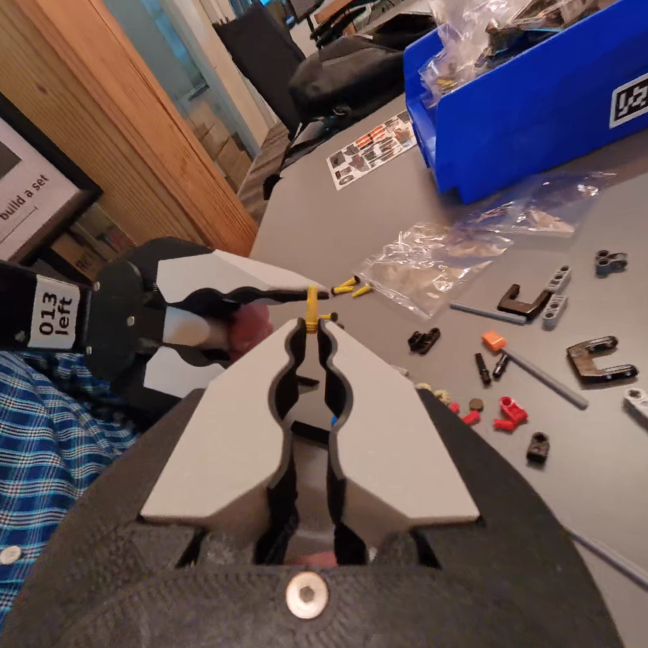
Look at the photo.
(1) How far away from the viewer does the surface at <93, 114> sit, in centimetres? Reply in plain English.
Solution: The distance from the camera to the surface at <93, 114> is 55.7 cm.
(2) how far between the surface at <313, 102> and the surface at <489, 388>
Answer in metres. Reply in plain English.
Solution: The surface at <313, 102> and the surface at <489, 388> sit about 0.695 m from each other.
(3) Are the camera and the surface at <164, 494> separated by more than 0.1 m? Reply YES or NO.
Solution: NO
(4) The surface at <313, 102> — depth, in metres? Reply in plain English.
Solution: From the viewpoint of this photo, the surface at <313, 102> is 0.719 m away.
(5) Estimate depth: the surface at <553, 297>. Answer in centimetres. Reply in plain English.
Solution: Along the camera's viewing axis, the surface at <553, 297> is 23.2 cm out.
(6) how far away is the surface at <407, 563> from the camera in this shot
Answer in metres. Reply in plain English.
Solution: Along the camera's viewing axis, the surface at <407, 563> is 0.053 m out.
